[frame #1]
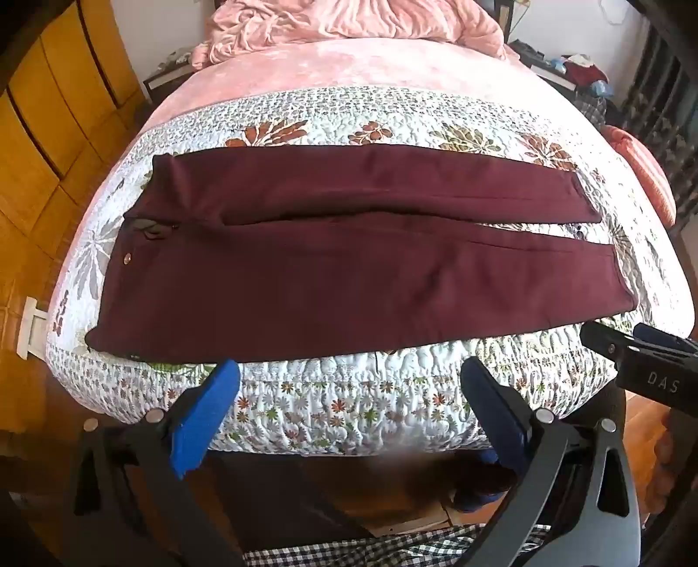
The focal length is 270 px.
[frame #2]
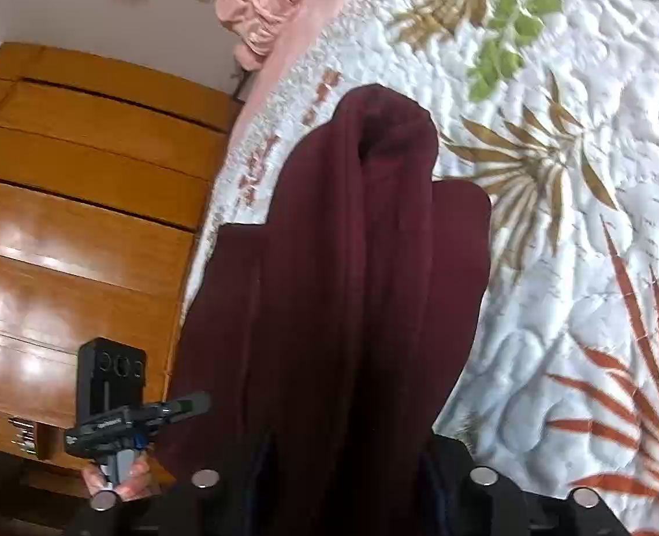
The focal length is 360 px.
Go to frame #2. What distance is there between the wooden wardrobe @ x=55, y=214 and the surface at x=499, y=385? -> 214.4 centimeters
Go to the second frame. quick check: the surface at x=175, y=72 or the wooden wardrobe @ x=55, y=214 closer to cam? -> The wooden wardrobe @ x=55, y=214
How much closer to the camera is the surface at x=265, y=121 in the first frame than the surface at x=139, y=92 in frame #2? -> 148.2 centimeters
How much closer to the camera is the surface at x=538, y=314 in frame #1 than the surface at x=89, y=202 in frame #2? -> 136.6 centimeters
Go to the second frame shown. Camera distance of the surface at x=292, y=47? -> 72.9 centimeters
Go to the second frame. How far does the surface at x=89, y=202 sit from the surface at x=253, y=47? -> 123.5 centimeters
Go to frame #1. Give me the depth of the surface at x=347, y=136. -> 40.3 centimeters
